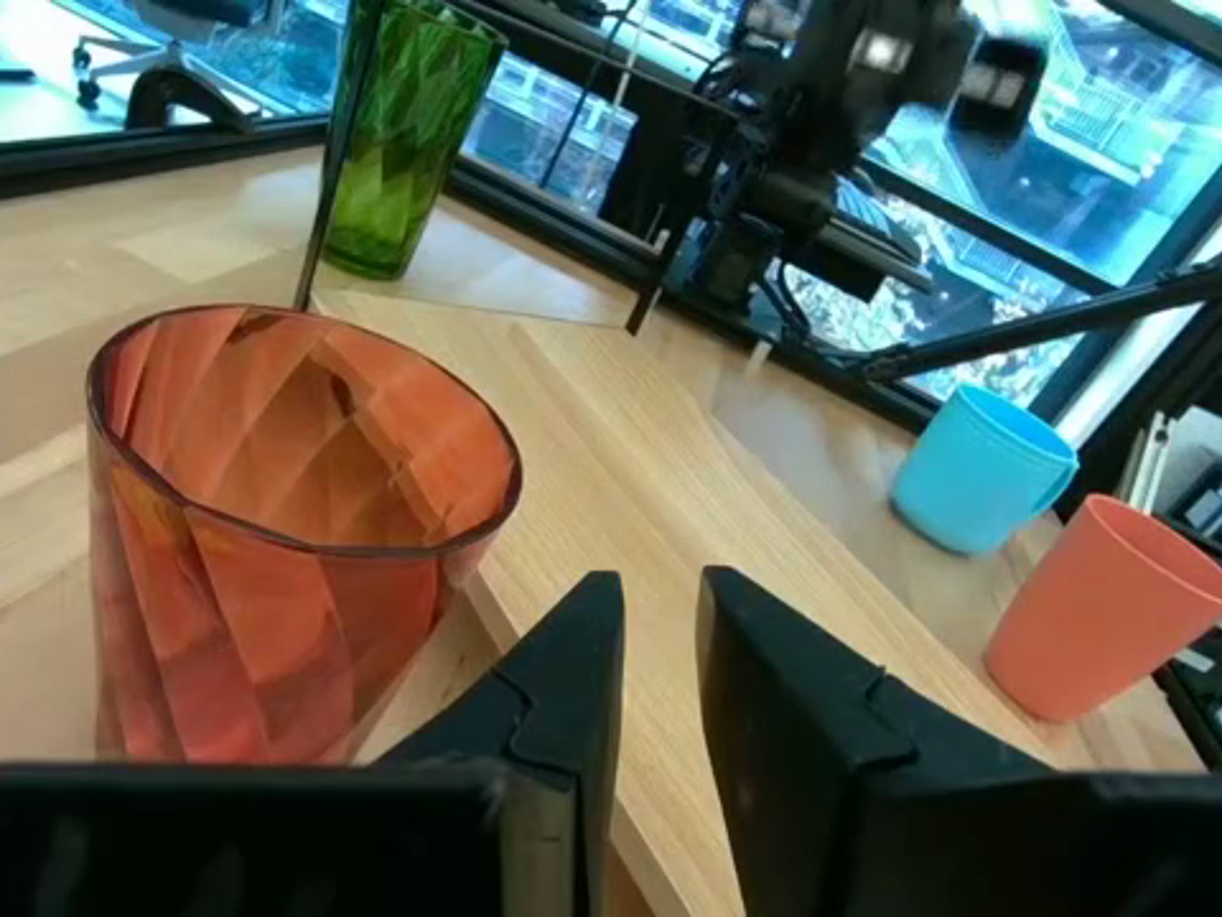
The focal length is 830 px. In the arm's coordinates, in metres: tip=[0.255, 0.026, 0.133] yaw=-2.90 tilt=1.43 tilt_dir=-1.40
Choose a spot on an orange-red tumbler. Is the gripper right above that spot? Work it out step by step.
Orange-red tumbler: pixel (288, 551)
Where the gripper would land: below the image
Offset right in the image ≈ -0.050 m
Offset up in the image ≈ 0.022 m
Image right, in the arm's axes = (cos(yaw), sin(yaw)) = (cos(-2.90), sin(-2.90)) = (-0.971, -0.239)
Image up, in the arm's axes = (-sin(yaw), cos(yaw)) = (0.239, -0.971)
Move = offset right * image right + offset up * image up = -0.050 * (-0.971, -0.239) + 0.022 * (0.239, -0.971) = (0.054, -0.009) m
New position = tip + move = (0.255, 0.026) + (0.054, -0.009) = (0.309, 0.017) m
Length of the move = sqrt(0.054^2 + (-0.009)^2) = 0.055 m
Lined up (within 0.02 m)? 0.055 >= 0.02, so no
